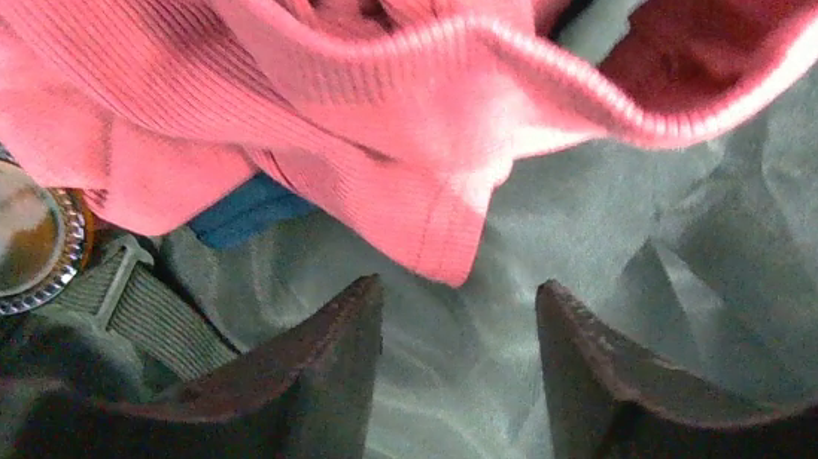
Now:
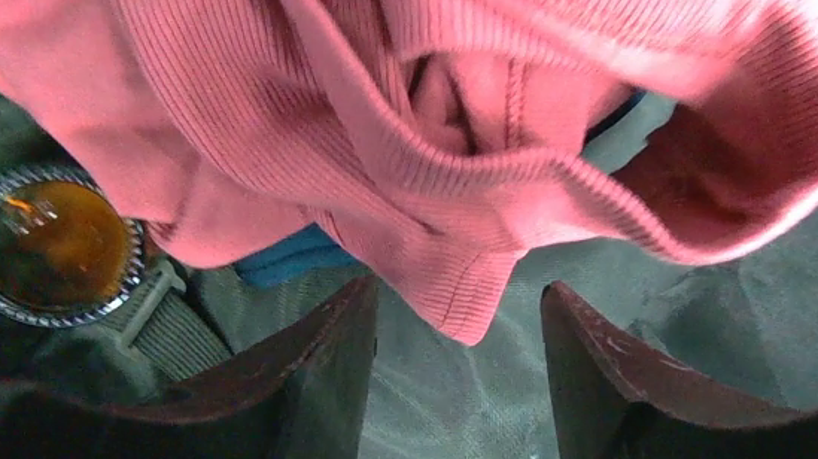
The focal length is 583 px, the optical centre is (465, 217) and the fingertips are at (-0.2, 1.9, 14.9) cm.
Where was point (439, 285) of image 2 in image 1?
[405, 220]
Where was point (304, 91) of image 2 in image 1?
[192, 2]
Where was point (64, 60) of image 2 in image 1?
out of view
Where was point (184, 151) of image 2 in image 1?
[96, 104]
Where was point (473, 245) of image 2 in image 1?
[428, 167]
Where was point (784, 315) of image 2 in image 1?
out of view
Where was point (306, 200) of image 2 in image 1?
[228, 138]
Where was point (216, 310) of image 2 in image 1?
[188, 280]
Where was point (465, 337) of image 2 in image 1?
[448, 277]
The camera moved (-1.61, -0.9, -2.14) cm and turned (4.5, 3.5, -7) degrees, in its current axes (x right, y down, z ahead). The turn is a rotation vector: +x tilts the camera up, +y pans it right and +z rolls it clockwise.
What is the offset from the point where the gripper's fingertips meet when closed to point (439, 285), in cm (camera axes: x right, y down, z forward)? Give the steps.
Same point in image 1: (405, 220)
Lens distortion: small
With the camera's turn undone = (405, 220) rotated by (-4.5, -3.5, 7) degrees = (366, 256)
Disparity in x = 366 − 439 = -73 px
Pixels from centre = 366 − 465 = -99 px
Depth = (focal length × move right − pixels from centre × move ahead) ÷ disparity = (583 × (-1.61) − (-99) × (-2.14)) ÷ (-73) = (-938.63 − 211.86) ÷ (-73) = -1150.49 ÷ (-73) = 15.8 cm
Right of the camera = (x − centre x) × depth ÷ focal length = (439 − 465) × 15.8 ÷ 583 = -0.7 cm
Down from the camera = (y − centre y) × depth ÷ focal length = (285 − 217) × 15.8 ÷ 583 = 1.8 cm
From the fingertips = (right, down, depth) − fingertips = (-0.7, 1.8, 15.8) − (-0.2, 1.9, 14.9) = (-0.5, -0.1, 0.9) cm
Between the fingers? maybe
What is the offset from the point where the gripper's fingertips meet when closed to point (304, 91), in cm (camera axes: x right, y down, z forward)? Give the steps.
Same point in image 1: (192, 2)
Lens distortion: small
With the camera's turn undone = (192, 2) rotated by (-4.5, -3.5, 7) degrees = (182, 14)
Disparity in x = 182 − 304 = -122 px
Pixels from centre = 182 − 465 = -283 px
Depth = (focal length × move right − pixels from centre × move ahead) ÷ disparity = (583 × (-1.61) − (-283) × (-2.14)) ÷ (-122) = (-938.63 − 605.62) ÷ (-122) = -1544.25 ÷ (-122) = 12.7 cm
Right of the camera = (x − centre x) × depth ÷ focal length = (304 − 465) × 12.7 ÷ 583 = -3.5 cm
Down from the camera = (y − centre y) × depth ÷ focal length = (91 − 217) × 12.7 ÷ 583 = -2.7 cm
From the fingertips = (right, down, depth) − fingertips = (-3.5, -2.7, 12.7) − (-0.2, 1.9, 14.9) = (-3.3, -4.6, -2.2) cm
Between the fingers? no
